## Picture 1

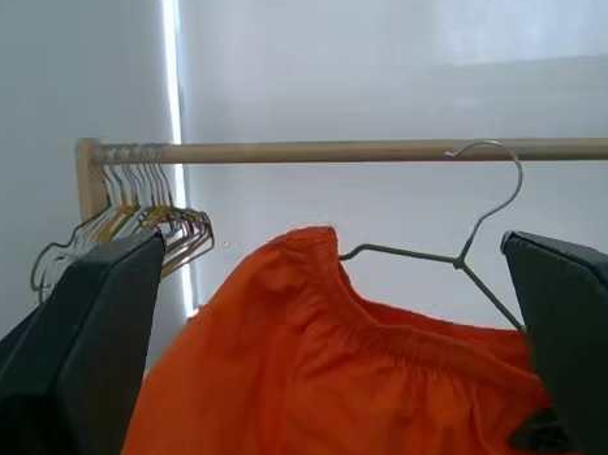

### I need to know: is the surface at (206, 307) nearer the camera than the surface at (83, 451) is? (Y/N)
N.

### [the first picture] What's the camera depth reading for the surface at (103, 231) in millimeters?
767mm.

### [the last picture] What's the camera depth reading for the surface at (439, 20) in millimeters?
937mm.

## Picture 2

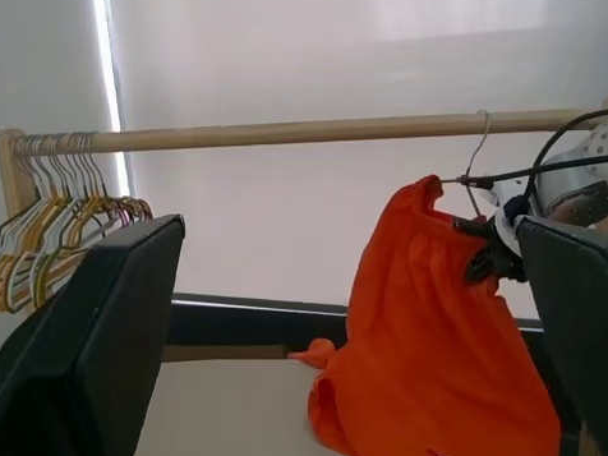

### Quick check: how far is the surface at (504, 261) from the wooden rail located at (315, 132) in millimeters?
301mm.

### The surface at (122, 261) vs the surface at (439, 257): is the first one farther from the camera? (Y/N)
N.

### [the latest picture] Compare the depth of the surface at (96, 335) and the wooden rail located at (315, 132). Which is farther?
The wooden rail located at (315, 132).

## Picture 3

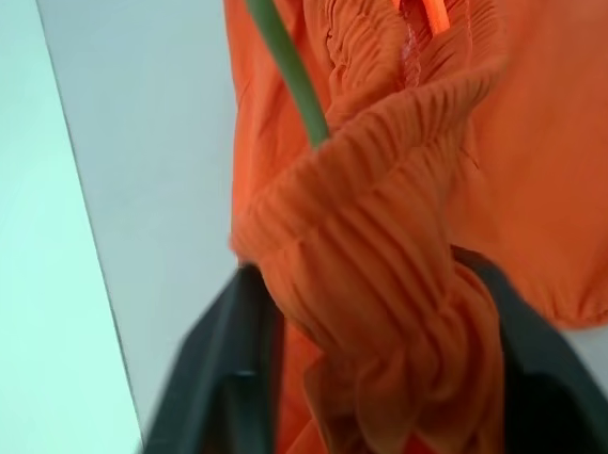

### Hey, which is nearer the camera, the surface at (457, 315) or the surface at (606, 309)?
The surface at (457, 315).

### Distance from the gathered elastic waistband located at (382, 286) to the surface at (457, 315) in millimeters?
14mm.

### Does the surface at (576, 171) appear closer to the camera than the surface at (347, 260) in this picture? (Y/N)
N.

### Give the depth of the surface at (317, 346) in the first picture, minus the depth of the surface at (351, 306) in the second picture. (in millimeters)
-303mm.

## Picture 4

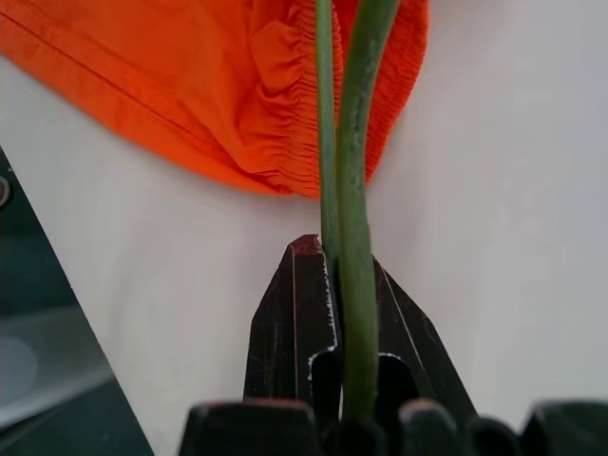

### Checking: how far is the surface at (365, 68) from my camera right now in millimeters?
62mm.

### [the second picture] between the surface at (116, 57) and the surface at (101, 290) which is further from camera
The surface at (116, 57).

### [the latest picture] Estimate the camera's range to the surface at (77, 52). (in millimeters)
188mm.

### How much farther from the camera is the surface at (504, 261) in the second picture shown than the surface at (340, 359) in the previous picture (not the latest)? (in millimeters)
422mm.

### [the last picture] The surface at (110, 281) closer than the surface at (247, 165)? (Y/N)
N.

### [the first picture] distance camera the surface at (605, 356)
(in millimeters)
77mm.

